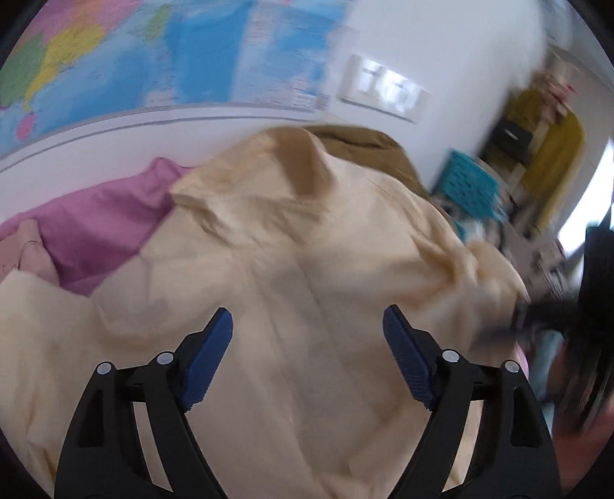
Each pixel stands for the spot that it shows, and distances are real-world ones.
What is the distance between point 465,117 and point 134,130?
0.938 m

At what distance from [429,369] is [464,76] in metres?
0.825

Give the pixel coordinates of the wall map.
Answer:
(153, 49)

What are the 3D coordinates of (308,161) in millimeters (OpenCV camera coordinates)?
(1, -106, 261)

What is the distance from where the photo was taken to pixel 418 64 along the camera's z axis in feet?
1.201

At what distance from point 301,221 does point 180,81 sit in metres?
0.254

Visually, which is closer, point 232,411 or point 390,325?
point 390,325

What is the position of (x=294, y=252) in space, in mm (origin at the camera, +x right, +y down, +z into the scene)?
(-15, 0, 268)

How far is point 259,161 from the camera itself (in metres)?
0.262

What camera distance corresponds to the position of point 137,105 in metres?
0.207

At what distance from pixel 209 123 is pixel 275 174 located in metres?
0.143

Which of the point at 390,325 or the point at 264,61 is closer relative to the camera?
the point at 390,325

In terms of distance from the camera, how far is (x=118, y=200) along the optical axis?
0.746 feet

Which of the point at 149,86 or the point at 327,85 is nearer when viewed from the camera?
the point at 149,86

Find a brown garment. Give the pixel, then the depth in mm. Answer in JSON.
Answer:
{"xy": [368, 146], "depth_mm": 395}

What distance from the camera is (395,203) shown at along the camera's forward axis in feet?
0.980

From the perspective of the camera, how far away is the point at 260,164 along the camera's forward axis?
10.31 inches

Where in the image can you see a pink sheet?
(100, 222)

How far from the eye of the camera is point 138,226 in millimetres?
249

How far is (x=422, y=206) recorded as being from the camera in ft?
0.987
